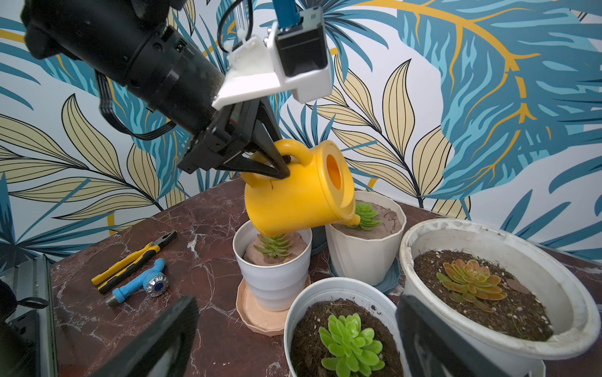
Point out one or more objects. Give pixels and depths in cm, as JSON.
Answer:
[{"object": "cream ribbed pot", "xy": [367, 251], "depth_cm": 32.0}, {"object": "table", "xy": [201, 225], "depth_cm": 59.1}, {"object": "pink saucer", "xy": [250, 309], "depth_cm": 37.0}, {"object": "yellow watering can", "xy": [294, 202], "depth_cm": 24.2}, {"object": "small white pot", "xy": [274, 280], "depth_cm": 30.4}]

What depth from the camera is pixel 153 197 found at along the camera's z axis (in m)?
0.699

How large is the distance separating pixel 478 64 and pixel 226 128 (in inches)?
21.06

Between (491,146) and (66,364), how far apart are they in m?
0.861

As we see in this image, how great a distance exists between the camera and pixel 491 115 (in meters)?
0.443

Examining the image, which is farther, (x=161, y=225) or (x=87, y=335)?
(x=161, y=225)

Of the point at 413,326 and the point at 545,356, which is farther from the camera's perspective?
the point at 545,356

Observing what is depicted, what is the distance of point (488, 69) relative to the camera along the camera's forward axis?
1.382 ft

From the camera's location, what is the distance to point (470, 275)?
0.849ft

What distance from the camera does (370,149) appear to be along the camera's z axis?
0.643 meters

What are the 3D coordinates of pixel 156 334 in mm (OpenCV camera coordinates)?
(-46, 46, 70)

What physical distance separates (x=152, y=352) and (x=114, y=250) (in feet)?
2.073

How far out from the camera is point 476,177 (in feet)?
1.630

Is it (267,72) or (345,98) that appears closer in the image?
(267,72)

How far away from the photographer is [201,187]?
32.19 inches

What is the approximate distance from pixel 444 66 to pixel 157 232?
80.3 centimetres

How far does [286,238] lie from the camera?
0.354 meters

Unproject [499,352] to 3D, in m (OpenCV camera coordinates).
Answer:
(0.190, 0.145, 0.197)
